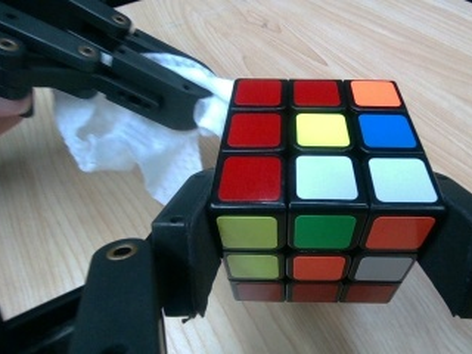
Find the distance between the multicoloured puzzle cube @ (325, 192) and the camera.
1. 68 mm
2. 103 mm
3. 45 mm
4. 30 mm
1
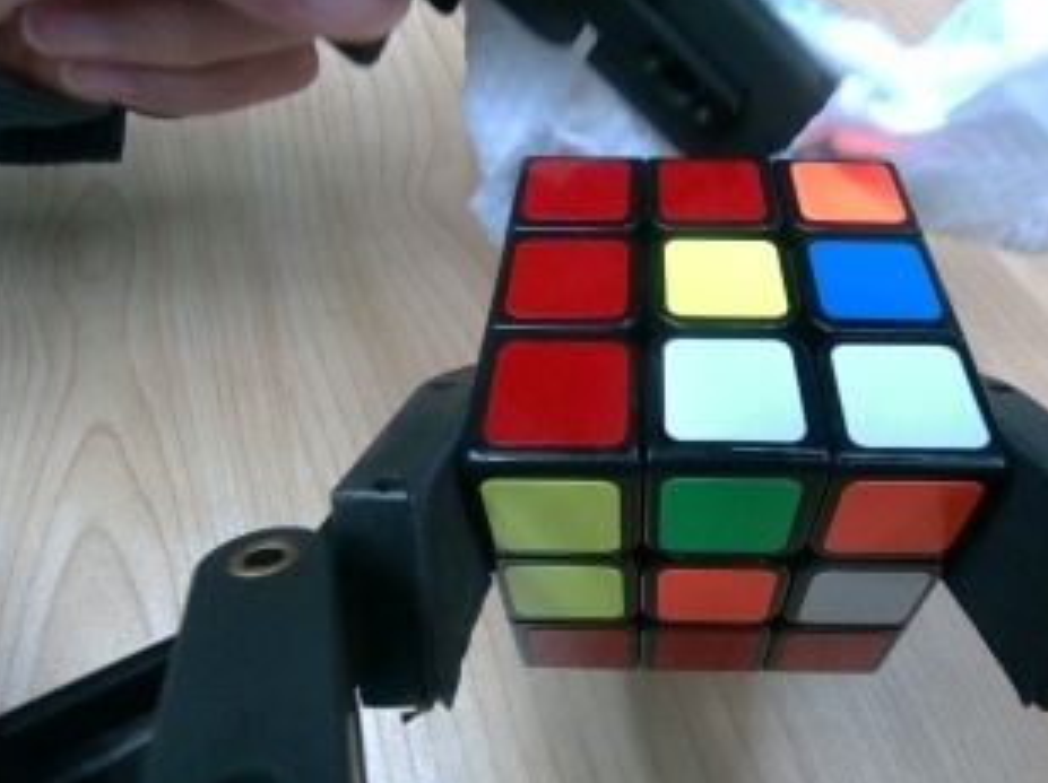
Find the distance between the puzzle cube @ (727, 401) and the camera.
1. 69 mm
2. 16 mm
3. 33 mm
1
